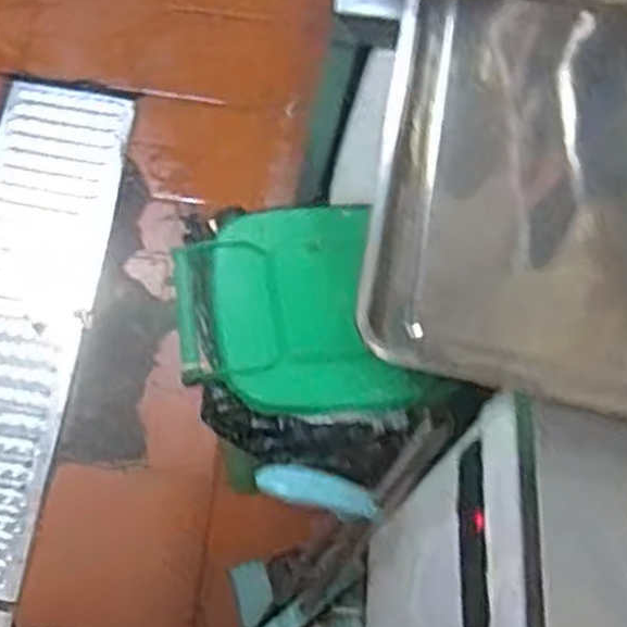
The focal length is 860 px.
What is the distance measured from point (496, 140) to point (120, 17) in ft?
3.139

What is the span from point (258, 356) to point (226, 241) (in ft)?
0.616

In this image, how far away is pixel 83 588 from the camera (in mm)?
1421

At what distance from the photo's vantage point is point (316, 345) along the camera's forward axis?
1.174 meters

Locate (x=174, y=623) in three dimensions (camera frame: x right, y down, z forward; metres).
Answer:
(-0.231, 0.502, 1.395)

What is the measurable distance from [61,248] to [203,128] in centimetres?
43.1

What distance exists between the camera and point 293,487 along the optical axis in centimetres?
82.4

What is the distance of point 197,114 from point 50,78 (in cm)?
38.3

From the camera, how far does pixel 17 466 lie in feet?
5.004

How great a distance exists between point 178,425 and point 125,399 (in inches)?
4.76

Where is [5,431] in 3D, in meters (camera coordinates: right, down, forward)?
(-0.582, 0.225, 1.560)

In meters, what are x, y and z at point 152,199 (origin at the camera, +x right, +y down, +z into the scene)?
(-0.353, -0.248, 1.833)

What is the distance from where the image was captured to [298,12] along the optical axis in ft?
7.099

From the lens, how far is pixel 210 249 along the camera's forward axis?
1.238 meters

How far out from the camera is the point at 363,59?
1.120 m

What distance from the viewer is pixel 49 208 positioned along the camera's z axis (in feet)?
5.967

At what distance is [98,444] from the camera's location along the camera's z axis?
5.118 feet
